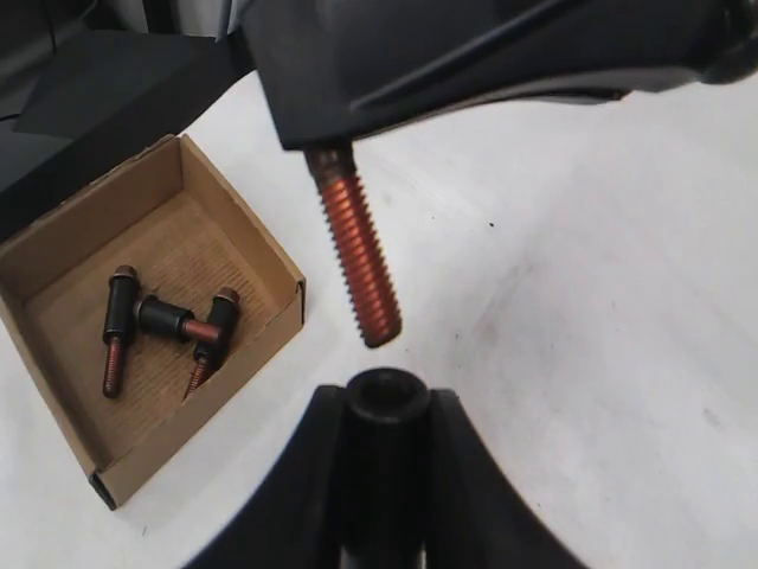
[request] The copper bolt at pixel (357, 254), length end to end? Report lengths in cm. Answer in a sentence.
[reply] Physically, the copper bolt at pixel (357, 254) is about 3.7 cm in length.
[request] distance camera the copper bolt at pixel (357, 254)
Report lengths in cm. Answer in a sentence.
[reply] From the lens, the copper bolt at pixel (357, 254) is about 10.4 cm away.
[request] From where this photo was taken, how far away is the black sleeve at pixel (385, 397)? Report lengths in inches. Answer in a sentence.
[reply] In camera coordinates, the black sleeve at pixel (385, 397) has a depth of 4.1 in.
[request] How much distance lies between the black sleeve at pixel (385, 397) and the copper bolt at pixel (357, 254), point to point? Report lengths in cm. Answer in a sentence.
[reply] From the black sleeve at pixel (385, 397) to the copper bolt at pixel (357, 254) it is 2.6 cm.
